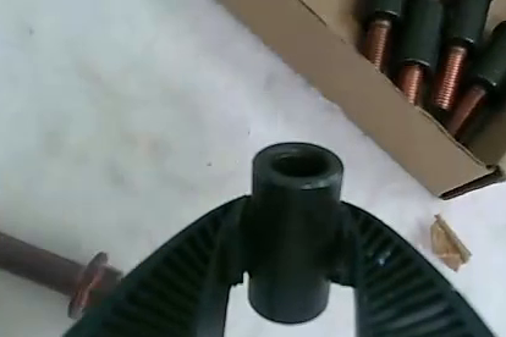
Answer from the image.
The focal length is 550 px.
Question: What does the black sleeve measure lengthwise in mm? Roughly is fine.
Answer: 43 millimetres

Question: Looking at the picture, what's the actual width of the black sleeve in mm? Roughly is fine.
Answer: 19 millimetres

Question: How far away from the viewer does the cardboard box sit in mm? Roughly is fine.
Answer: 224 millimetres

